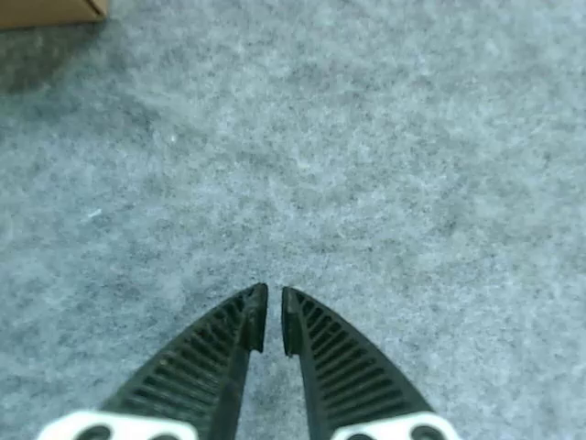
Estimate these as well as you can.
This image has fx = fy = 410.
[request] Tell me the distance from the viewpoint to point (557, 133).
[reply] 14.1cm
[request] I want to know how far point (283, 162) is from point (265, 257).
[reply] 3.3cm
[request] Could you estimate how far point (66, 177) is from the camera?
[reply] 14.2cm
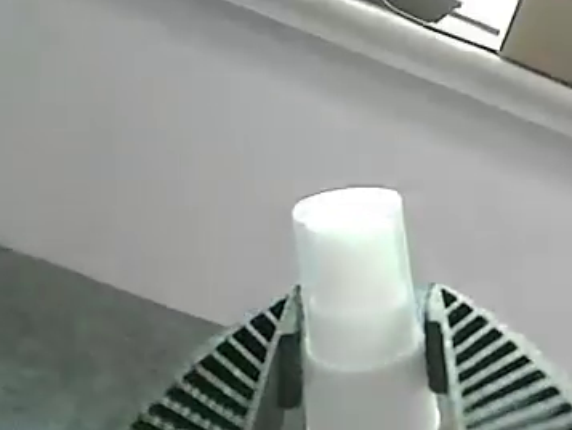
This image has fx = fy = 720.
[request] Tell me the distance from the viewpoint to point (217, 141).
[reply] 50.1cm
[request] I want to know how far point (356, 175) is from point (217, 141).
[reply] 9.8cm
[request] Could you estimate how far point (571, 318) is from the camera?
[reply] 51.5cm
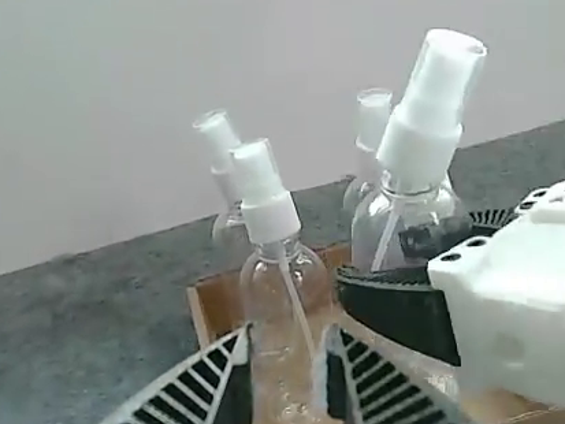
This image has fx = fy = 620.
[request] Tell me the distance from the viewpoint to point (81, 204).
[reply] 46.4cm
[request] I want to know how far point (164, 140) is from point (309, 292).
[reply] 23.2cm
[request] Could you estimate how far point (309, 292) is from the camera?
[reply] 27.1cm
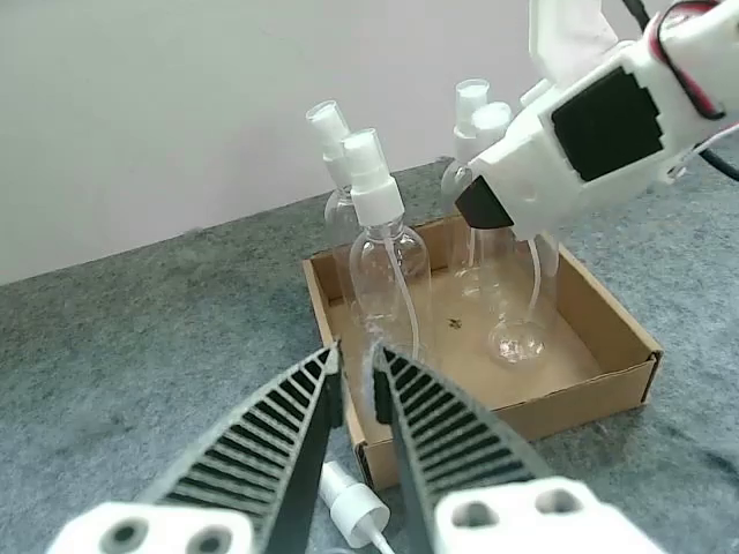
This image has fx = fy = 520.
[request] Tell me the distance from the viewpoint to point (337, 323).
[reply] 34.8cm
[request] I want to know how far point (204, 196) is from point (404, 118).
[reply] 18.8cm
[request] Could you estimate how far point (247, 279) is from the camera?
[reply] 40.2cm
